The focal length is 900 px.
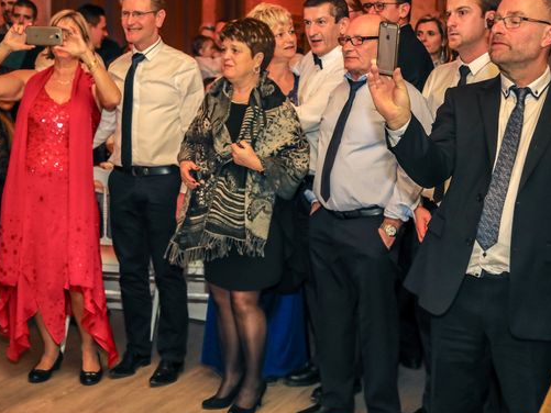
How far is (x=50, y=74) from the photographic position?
13.5 feet

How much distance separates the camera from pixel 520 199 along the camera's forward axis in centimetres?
248

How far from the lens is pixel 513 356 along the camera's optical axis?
2.58 metres

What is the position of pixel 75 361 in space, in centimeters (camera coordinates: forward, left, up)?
(446, 98, -76)

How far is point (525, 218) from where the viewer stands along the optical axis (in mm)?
2481

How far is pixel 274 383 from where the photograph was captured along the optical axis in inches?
166

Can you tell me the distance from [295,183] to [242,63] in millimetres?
544

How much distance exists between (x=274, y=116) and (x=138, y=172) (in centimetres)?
81

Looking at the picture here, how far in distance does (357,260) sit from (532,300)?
1.07 m

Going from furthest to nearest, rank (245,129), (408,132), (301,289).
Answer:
(301,289), (245,129), (408,132)

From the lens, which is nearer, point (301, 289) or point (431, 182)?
point (431, 182)

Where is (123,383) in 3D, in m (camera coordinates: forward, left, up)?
(4.17, 0.70, -0.82)

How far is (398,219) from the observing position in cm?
340

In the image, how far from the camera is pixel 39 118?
4.03m

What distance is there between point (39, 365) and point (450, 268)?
2387mm

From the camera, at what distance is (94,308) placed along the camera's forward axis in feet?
13.6

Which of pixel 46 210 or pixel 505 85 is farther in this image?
pixel 46 210

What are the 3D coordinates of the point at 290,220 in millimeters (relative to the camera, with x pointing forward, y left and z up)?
(3829, -65, -58)

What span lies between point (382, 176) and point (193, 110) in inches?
48.3

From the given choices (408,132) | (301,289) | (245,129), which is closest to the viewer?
(408,132)

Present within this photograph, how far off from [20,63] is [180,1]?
17.6 ft

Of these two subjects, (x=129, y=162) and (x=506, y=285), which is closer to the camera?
(x=506, y=285)

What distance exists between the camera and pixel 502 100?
2608 mm
